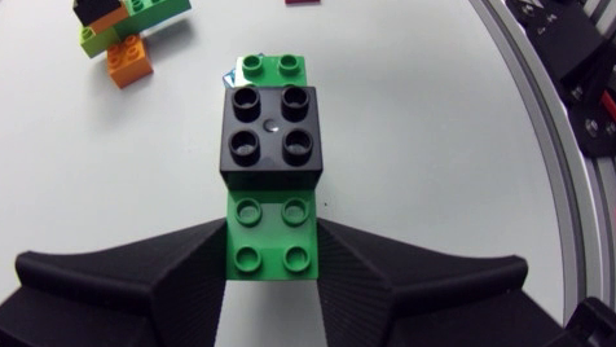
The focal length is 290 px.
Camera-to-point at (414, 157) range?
about 17.2 centimeters
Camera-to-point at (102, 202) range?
about 15.2 centimeters
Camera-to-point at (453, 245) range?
about 15.3 centimeters
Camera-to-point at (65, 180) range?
about 15.5 centimeters
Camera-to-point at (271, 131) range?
about 9.8 centimeters
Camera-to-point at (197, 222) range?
about 15.3 centimeters
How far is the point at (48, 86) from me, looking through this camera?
about 18.7 centimeters
